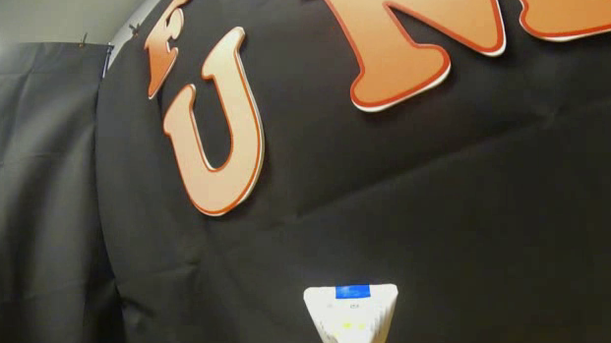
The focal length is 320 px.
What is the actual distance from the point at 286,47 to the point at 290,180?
0.674ft

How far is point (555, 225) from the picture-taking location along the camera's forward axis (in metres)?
0.219

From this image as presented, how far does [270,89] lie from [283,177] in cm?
13.8

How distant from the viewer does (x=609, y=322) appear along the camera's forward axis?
16.8 centimetres

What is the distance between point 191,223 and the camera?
550 millimetres

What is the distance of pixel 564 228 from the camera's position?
0.700 feet

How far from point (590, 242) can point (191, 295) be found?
64.1cm

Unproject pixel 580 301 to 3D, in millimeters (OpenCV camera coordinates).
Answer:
(266, 129, 194)

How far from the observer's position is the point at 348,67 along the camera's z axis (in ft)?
1.132

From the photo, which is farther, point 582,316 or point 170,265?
point 170,265

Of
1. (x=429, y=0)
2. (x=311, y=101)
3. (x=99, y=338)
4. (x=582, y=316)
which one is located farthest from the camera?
(x=99, y=338)

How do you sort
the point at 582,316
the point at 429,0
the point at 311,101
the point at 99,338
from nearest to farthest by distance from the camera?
1. the point at 582,316
2. the point at 429,0
3. the point at 311,101
4. the point at 99,338

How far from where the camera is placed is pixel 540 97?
0.226m

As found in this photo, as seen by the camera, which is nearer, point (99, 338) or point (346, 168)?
point (346, 168)

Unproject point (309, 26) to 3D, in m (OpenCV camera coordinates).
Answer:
(-0.003, -0.221, 0.379)

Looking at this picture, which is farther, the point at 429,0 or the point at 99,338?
the point at 99,338

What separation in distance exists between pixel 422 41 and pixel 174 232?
0.561m

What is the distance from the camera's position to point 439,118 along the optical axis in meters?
0.287

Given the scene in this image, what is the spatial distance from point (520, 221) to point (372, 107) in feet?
0.657

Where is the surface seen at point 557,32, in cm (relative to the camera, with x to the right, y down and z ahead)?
(22.5, -17.3, 20.4)

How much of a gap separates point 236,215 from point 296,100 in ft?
0.694

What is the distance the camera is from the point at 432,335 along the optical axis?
11.18 inches

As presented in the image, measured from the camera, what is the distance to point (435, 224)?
0.954 feet
